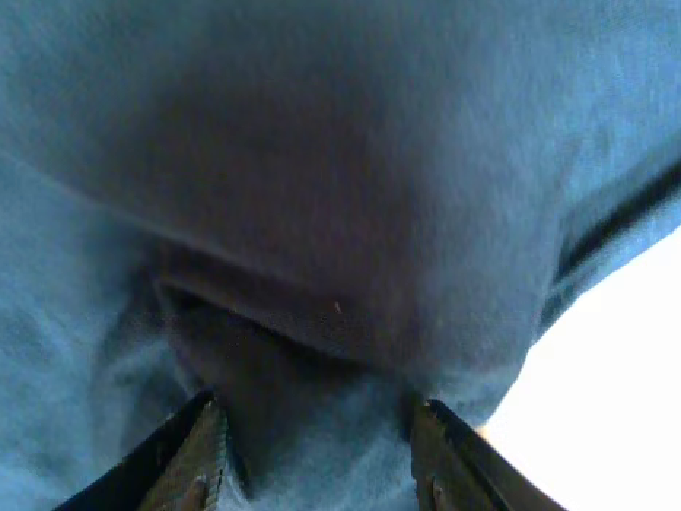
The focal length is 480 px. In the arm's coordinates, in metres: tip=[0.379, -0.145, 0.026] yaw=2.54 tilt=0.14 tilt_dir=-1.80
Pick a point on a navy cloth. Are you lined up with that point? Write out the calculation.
Navy cloth: pixel (280, 194)
Going straight down, the gripper lands at: (318, 417)
Error right in the image: about -0.008 m
Error up in the image: about 0.043 m
Image right, in the arm's axes = (cos(yaw), sin(yaw)) = (cos(2.54), sin(2.54)) = (-0.824, 0.566)
Image up, in the arm's axes = (-sin(yaw), cos(yaw)) = (-0.566, -0.824)
Move = error right * image right + error up * image up = -0.008 * (-0.824, 0.566) + 0.043 * (-0.566, -0.824) = (-0.018, -0.040) m
Goal = tip + move = (0.379, -0.145) + (-0.018, -0.040) = (0.361, -0.185) m
Length of the move = sqrt((-0.018)^2 + (-0.040)^2) = 0.044 m
Lined up (within 0.02 m)? 0.044 >= 0.02, so no
